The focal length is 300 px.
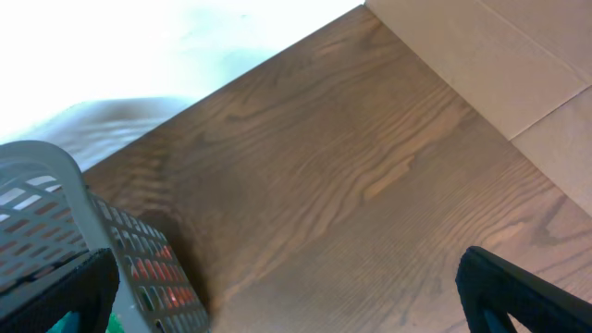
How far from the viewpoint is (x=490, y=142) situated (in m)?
0.536

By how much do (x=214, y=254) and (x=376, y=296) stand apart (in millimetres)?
274

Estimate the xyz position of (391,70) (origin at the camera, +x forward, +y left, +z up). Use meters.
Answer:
(0.603, -0.198, 0.190)

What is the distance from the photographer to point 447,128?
552 millimetres

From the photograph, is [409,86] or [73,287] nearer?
[73,287]

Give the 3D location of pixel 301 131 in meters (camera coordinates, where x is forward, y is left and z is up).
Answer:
(0.572, -0.015, 0.063)

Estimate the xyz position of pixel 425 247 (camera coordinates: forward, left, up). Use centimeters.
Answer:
(48.6, -21.4, -13.4)

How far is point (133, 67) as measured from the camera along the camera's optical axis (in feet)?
1.513

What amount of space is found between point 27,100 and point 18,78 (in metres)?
0.039

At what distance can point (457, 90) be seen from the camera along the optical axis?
57.6 centimetres

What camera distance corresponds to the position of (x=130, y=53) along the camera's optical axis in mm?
438

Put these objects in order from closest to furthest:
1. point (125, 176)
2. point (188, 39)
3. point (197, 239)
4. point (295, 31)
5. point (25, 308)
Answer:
point (25, 308)
point (188, 39)
point (197, 239)
point (125, 176)
point (295, 31)

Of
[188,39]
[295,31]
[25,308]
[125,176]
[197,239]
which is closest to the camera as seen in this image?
[25,308]

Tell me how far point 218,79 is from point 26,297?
1.895ft

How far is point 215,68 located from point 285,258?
1.218 ft

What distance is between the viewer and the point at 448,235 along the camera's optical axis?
49.0 cm

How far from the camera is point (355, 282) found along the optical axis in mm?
477

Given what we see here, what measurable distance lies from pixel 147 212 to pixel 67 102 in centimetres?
21.8

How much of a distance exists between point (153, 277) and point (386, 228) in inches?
13.95

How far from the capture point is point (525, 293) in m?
0.067

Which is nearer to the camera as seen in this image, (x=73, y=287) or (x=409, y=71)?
(x=73, y=287)

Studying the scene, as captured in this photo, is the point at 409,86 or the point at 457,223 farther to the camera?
the point at 409,86

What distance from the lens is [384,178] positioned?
53.0cm
